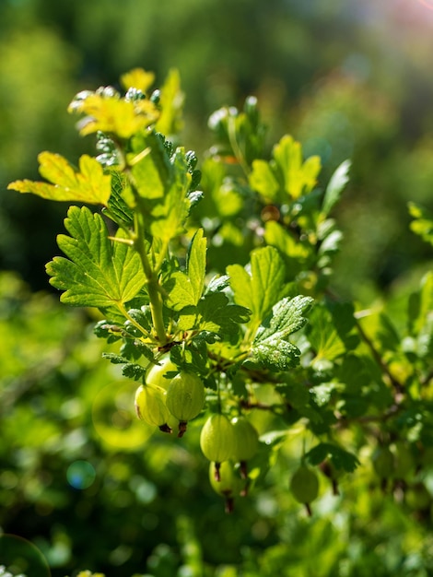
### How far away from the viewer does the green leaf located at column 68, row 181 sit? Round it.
Roughly 11 inches.

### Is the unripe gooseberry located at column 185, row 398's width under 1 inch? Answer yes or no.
Yes.

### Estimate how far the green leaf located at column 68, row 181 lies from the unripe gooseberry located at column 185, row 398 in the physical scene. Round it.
Roughly 3 inches.

